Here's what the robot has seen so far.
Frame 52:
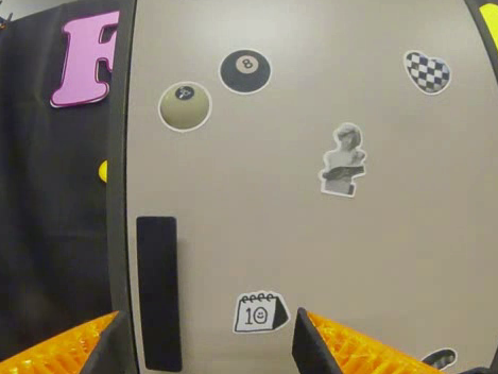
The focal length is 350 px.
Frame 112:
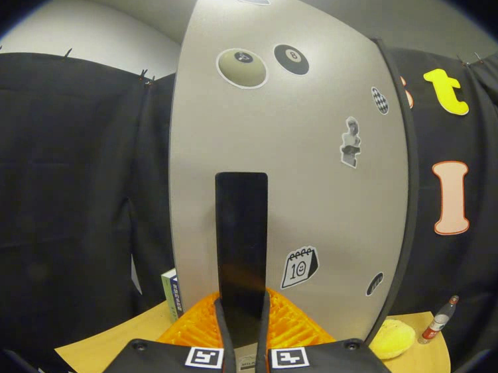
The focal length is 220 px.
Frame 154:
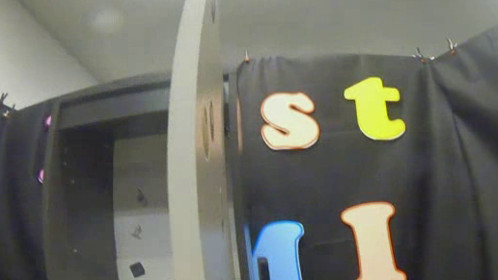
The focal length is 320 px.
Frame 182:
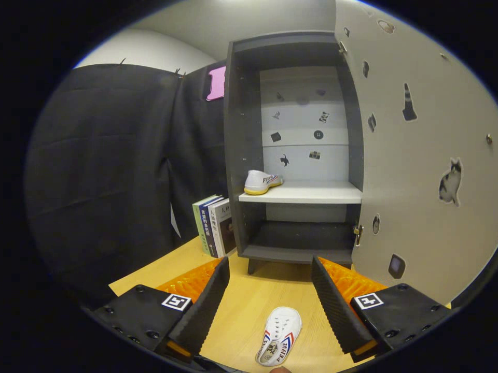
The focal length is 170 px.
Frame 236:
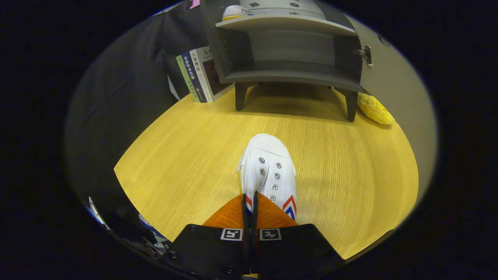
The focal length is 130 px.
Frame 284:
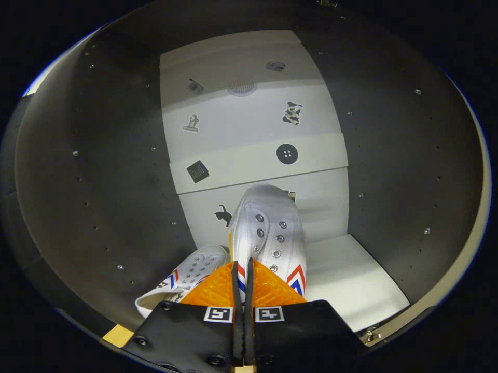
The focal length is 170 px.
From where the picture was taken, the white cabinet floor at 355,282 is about 16.8 cm away.
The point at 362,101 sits 17.4 cm from the camera.
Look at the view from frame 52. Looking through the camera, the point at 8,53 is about 92.9 cm away.
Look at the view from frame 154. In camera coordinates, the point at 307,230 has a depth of 80.1 cm.
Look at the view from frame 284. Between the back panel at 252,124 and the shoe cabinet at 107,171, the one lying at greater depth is the back panel.
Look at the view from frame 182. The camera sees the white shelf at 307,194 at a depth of 42.5 cm.
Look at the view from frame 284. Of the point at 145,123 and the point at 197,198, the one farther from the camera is the point at 197,198.
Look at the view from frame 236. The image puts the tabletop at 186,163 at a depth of 25.1 cm.
